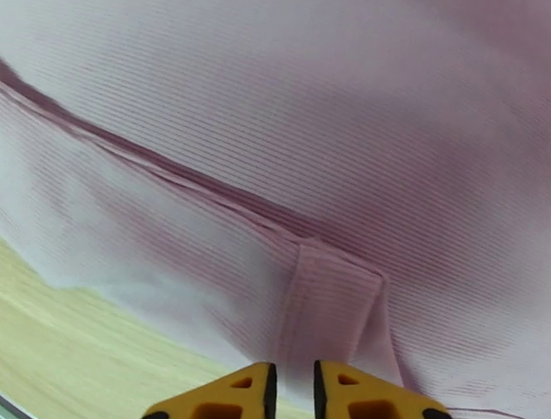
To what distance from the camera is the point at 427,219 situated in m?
0.108

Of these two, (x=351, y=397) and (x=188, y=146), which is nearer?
(x=351, y=397)

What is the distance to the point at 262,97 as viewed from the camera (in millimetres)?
101

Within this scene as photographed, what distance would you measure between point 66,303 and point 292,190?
4.19 inches

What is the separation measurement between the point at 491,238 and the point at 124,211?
129 millimetres

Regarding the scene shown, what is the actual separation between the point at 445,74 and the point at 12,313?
0.214 meters

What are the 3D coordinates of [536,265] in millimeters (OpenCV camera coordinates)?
(107, 24, 111)

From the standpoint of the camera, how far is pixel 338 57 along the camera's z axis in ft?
0.319

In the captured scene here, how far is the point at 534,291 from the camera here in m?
0.114

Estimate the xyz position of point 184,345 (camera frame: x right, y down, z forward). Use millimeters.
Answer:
(-35, 53, 125)

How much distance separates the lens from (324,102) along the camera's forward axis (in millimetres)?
101

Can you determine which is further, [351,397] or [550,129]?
[550,129]

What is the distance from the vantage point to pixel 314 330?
4.31 inches

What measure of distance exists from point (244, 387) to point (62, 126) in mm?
104

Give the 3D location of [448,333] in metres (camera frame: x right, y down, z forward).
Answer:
(0.068, 0.050, 0.119)

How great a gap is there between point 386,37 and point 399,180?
0.046m

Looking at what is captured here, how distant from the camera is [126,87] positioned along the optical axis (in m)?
0.102

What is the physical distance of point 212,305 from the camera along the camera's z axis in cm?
11.4

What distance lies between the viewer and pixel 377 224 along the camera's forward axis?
0.359 ft

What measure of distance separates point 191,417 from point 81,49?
0.118 metres

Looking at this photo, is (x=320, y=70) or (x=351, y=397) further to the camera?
(x=320, y=70)
